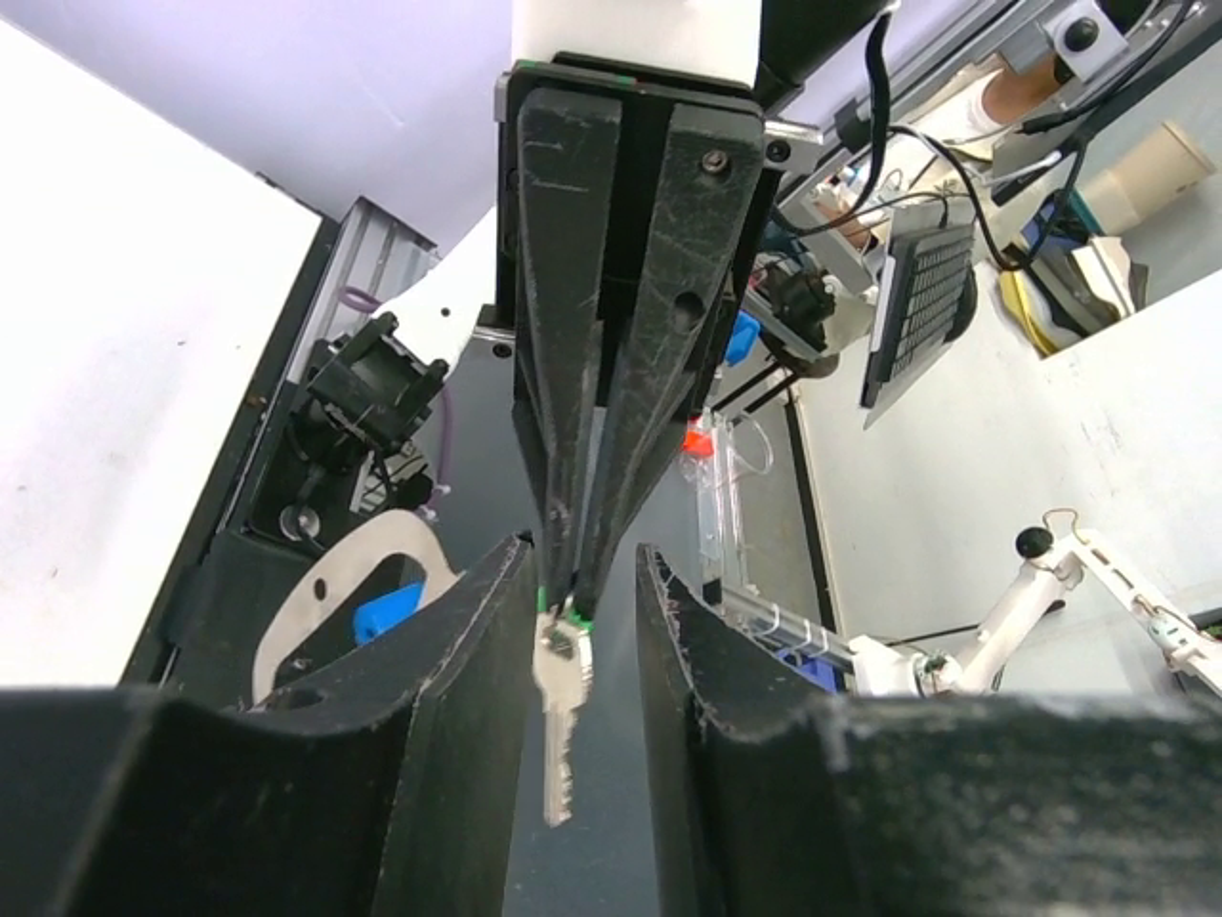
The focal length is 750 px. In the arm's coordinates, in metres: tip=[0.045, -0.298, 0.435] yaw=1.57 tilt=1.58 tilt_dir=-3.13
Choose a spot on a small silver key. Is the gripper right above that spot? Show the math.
Small silver key: pixel (562, 644)
Going straight down, the gripper lands at: (72, 875)
Offset right in the image ≈ 0.025 m
Offset up in the image ≈ 0.002 m
Image right, in the arm's axes = (cos(yaw), sin(yaw)) = (cos(1.57), sin(1.57)) = (0.001, 1.000)
Image up, in the arm's axes = (-sin(yaw), cos(yaw)) = (-1.000, 0.001)
Move = offset right × image right + offset up × image up = 0.025 × (0.001, 1.000) + 0.002 × (-1.000, 0.001) = (-0.002, 0.025) m
Target = tip + move = (0.045, -0.298) + (-0.002, 0.025) = (0.043, -0.273) m
Length of the move = √((-0.002)² + 0.025²) = 0.025 m
Lined up (within 0.02 m)? 0.025 ≥ 0.02, so no
